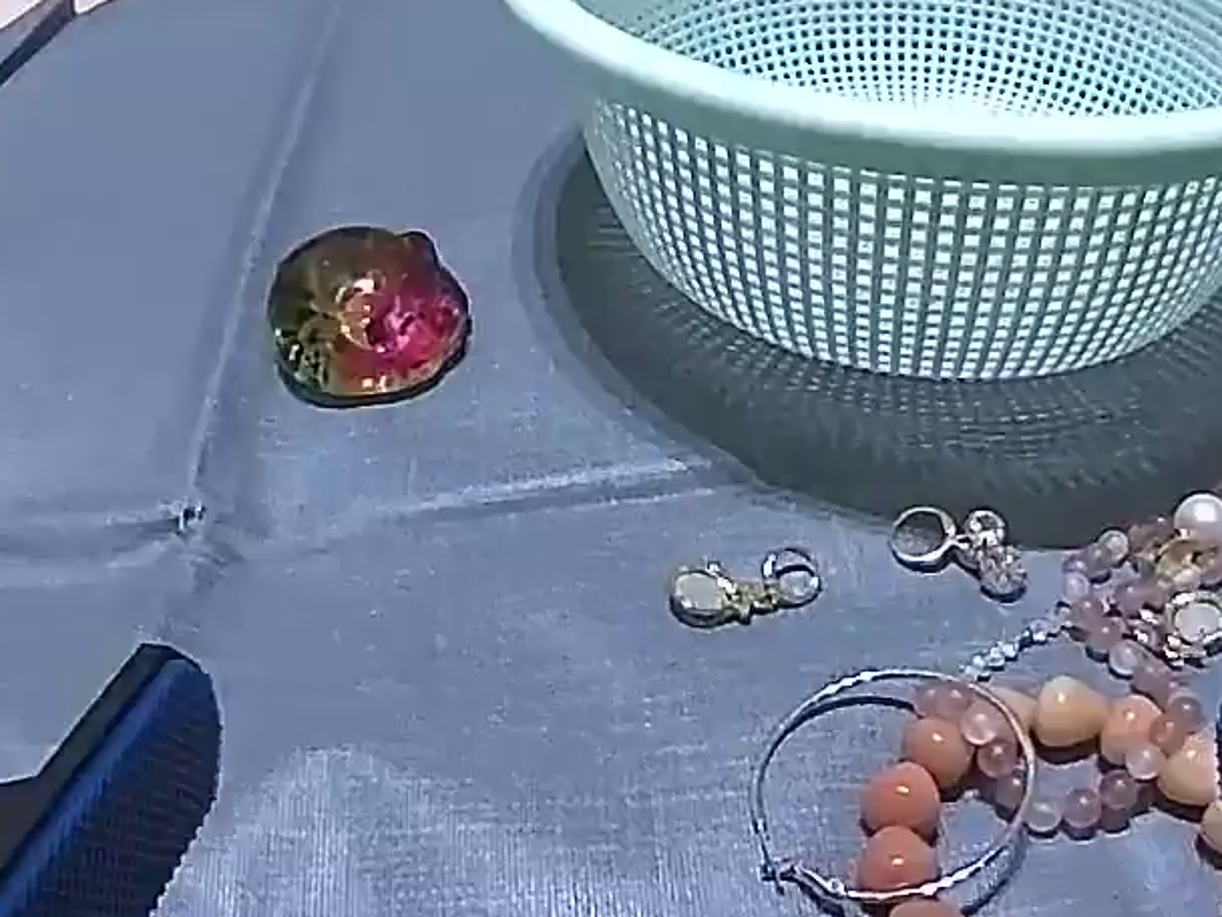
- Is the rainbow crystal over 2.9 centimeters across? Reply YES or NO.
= YES
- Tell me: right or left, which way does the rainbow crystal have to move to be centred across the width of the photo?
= right
